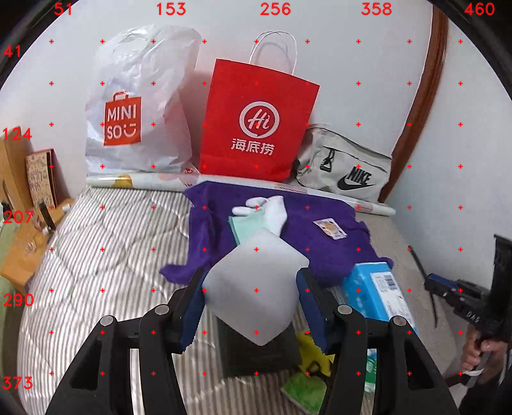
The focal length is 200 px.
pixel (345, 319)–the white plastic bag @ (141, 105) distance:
0.390 m
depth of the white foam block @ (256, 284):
0.112 m
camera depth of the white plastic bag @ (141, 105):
0.260 m
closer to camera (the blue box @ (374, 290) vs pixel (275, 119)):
The blue box @ (374, 290)
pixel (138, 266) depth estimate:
0.248 m
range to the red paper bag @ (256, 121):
0.381 m
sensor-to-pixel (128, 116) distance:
0.263 m
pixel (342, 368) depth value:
0.045 m
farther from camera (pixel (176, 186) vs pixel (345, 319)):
Pixel (176, 186)
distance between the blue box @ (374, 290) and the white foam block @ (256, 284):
0.234 m
